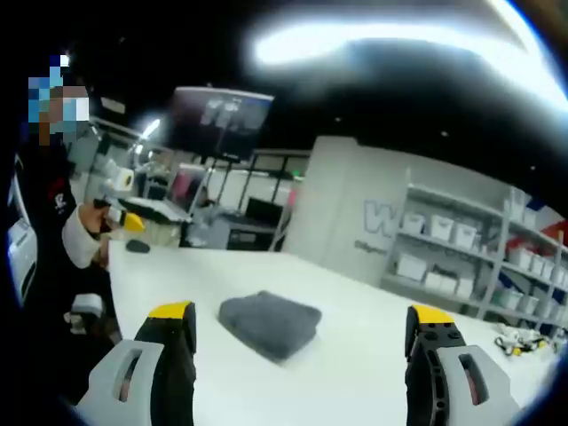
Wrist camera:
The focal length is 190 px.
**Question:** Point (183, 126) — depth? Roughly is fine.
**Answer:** The depth is 72 centimeters.

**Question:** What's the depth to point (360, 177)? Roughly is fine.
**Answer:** Around 295 centimeters.

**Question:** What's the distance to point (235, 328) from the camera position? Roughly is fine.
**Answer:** That's 33 centimeters.

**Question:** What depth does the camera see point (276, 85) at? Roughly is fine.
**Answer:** Point (276, 85) sits about 239 centimeters away.

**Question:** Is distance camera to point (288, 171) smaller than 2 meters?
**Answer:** No

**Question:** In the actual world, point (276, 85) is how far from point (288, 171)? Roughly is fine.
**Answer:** Just about 213 centimeters.

